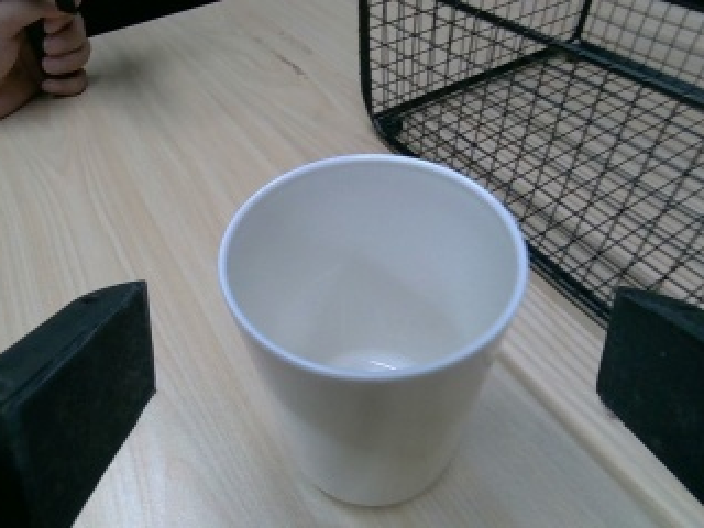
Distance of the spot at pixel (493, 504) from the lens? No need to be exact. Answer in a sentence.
The depth of the spot at pixel (493, 504) is 17 cm.
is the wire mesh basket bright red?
No, the wire mesh basket is black.
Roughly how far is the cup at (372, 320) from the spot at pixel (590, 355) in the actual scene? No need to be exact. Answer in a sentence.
Taking depth into account, the cup at (372, 320) and the spot at pixel (590, 355) are 10 cm apart.
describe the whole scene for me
An empty white cup stands on a light wood-grain tabletop between two dark gripper fingers. A black wire mesh basket is at the upper right. Part of a person's hand is visible in the top left corner.
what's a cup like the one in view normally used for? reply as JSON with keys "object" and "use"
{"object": "cup", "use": "holding drinks"}
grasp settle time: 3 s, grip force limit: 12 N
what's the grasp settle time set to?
3 s
